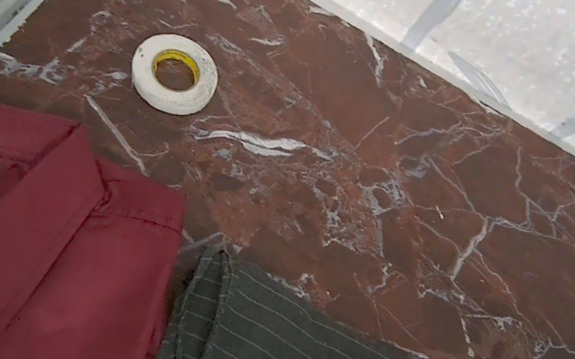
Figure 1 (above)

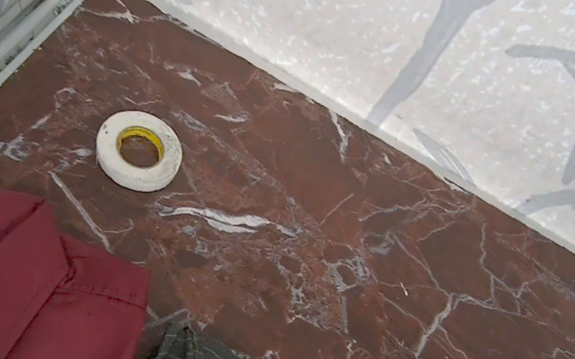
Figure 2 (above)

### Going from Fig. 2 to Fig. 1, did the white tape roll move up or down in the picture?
Up.

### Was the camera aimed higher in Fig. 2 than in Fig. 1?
Yes.

